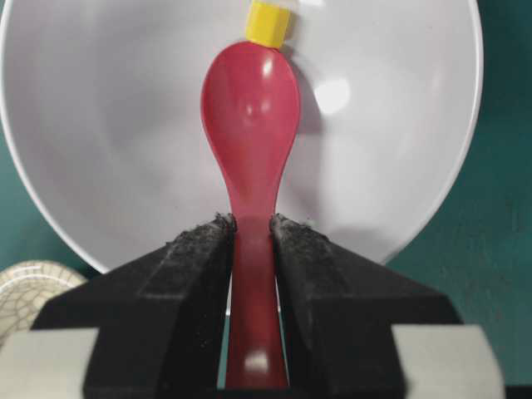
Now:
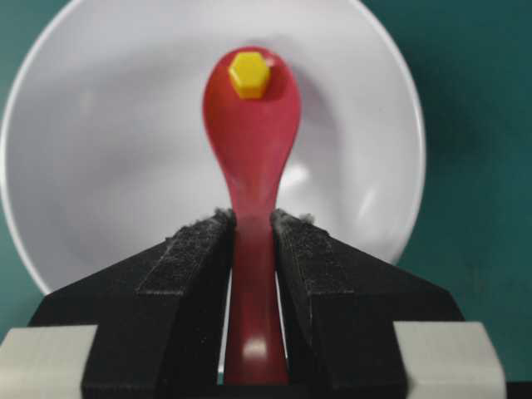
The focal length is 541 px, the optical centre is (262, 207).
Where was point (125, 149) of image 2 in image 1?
[140, 47]
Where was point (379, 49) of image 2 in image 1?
out of view
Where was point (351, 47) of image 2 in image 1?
out of view
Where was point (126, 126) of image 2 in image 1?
[141, 21]
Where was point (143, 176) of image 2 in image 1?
[160, 79]
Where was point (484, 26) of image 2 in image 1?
out of view
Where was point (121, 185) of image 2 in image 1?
[136, 88]
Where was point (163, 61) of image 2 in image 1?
out of view
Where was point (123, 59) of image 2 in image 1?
out of view
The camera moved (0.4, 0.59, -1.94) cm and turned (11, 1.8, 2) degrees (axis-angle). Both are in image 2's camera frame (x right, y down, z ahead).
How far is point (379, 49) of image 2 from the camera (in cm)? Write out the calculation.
In image 1: out of view, so can't triangulate
Depth ≈ 19.8 cm
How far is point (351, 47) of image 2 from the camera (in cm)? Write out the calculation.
In image 1: out of view, so can't triangulate
Depth ≈ 20.7 cm
